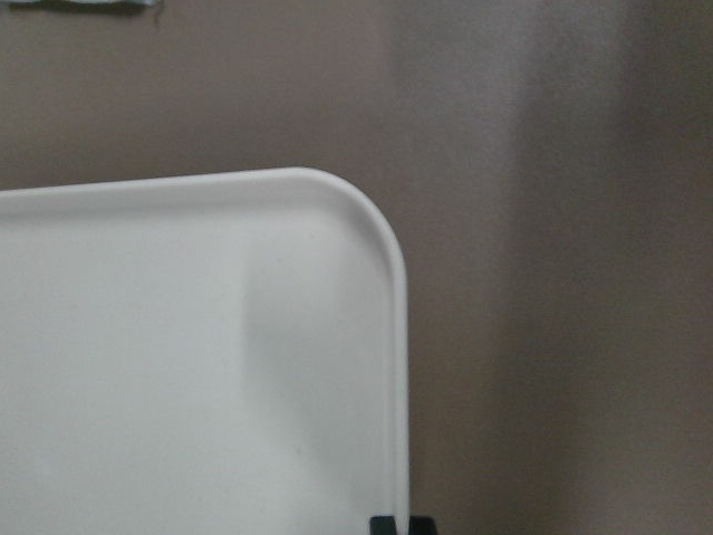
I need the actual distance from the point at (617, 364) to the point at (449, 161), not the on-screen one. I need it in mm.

108 millimetres

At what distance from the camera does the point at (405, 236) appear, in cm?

22.9 centimetres

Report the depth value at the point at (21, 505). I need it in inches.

8.5 inches

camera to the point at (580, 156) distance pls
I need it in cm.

21.2 centimetres

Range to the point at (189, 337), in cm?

20.5 centimetres

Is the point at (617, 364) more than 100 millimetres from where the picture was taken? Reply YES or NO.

YES

